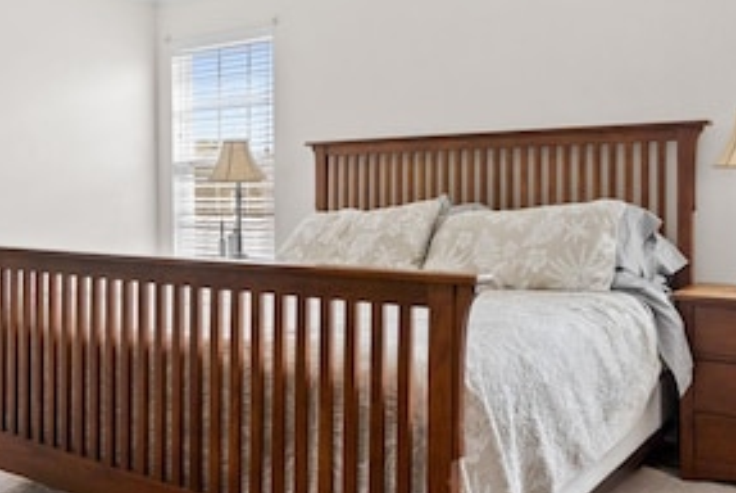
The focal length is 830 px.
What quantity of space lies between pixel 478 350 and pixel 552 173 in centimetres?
208

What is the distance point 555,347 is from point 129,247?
378cm

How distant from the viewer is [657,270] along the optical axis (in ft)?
11.5

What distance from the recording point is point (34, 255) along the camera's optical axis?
264 centimetres

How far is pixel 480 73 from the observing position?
14.0ft

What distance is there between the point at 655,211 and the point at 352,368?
2282 mm

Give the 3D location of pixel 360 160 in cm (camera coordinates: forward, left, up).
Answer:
(461, 5, 49)

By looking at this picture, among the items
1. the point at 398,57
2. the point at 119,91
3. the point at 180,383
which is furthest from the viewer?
the point at 119,91

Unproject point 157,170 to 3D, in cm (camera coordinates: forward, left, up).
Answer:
(563, 146, 53)

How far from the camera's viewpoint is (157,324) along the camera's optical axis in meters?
2.31

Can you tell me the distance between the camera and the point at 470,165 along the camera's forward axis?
4212 millimetres

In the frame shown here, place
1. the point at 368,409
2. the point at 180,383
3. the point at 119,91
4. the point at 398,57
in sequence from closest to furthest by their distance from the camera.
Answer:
the point at 368,409 < the point at 180,383 < the point at 398,57 < the point at 119,91

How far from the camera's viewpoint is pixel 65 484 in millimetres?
2564

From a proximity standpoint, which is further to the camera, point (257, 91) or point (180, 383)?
point (257, 91)

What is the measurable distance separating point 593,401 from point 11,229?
3580mm

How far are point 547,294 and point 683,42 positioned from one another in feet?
4.49

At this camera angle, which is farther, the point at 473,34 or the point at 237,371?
the point at 473,34

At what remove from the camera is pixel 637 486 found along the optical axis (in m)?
3.19

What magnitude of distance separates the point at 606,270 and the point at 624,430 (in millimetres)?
689

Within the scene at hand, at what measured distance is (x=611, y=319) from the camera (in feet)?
9.48

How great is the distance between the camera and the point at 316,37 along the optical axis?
4.84 metres

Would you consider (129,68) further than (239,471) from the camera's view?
Yes

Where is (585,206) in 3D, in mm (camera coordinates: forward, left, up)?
(3529, -903, 173)
